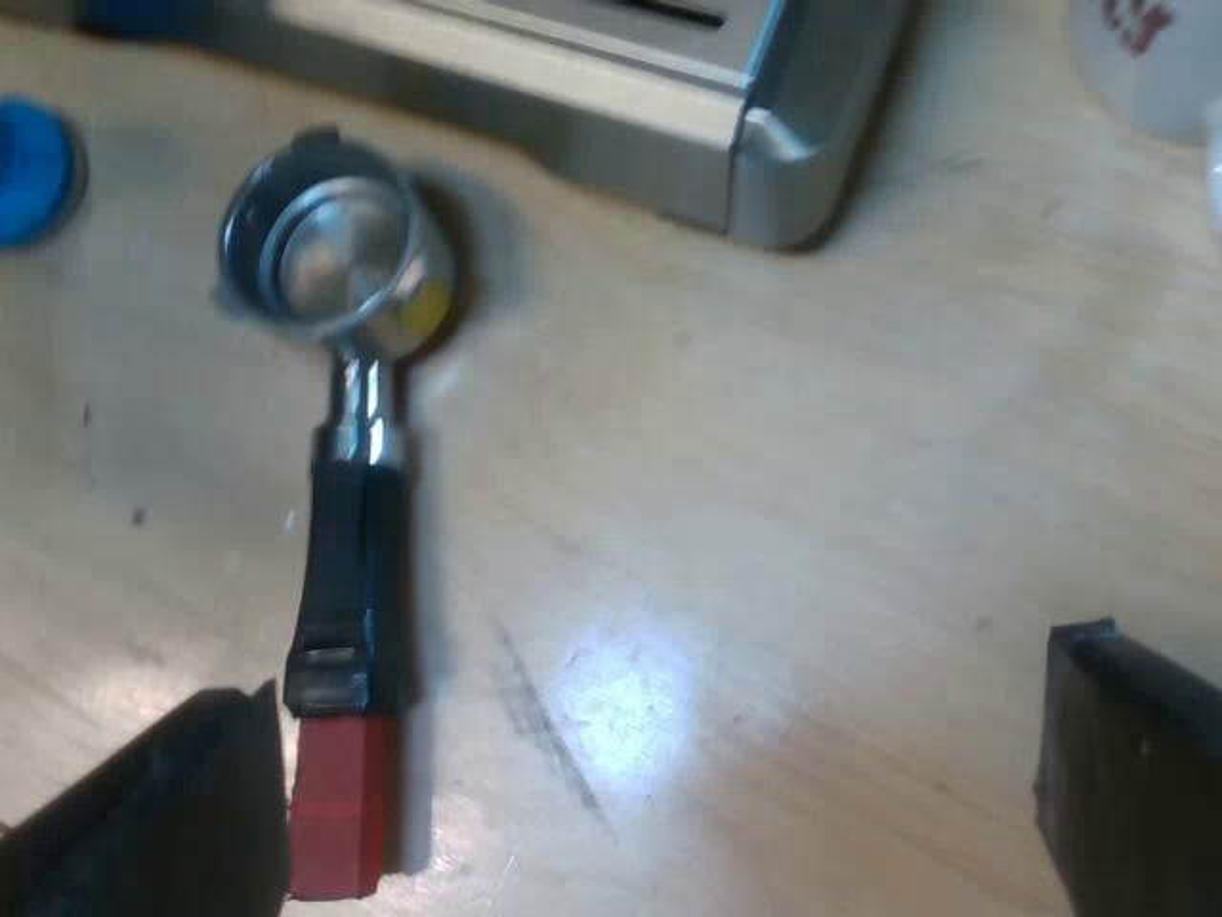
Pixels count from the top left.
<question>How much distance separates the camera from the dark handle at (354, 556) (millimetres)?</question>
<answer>320 millimetres</answer>
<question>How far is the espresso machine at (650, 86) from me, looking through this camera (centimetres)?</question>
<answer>29.5 centimetres</answer>
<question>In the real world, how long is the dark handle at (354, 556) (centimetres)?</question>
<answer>6.9 centimetres</answer>
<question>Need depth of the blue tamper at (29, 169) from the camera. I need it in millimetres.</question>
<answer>367 millimetres</answer>
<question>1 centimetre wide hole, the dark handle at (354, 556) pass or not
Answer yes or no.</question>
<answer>no</answer>
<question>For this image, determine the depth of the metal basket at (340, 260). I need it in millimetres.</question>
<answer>343 millimetres</answer>
